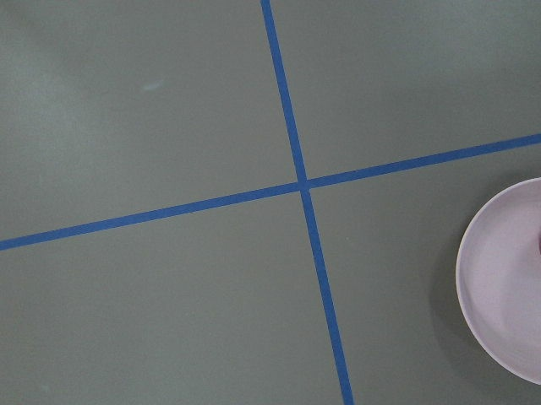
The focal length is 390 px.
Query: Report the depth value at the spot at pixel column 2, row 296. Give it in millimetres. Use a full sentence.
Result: The spot at pixel column 2, row 296 is at a depth of 421 mm.
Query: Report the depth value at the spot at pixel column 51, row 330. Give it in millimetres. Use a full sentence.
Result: Relative to the camera, the spot at pixel column 51, row 330 sits at a depth of 415 mm.
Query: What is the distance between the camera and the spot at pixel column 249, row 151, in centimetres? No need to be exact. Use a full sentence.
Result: The spot at pixel column 249, row 151 has a depth from the camera of 43 cm.
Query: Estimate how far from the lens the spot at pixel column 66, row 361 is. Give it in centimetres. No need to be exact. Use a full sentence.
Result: Measured from the camera, the spot at pixel column 66, row 361 is 41 cm away.
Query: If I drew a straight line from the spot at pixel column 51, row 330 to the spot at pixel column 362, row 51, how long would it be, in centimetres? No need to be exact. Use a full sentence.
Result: The straight-line distance between the spot at pixel column 51, row 330 and the spot at pixel column 362, row 51 is 45 cm.
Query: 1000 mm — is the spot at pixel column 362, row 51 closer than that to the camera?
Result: yes
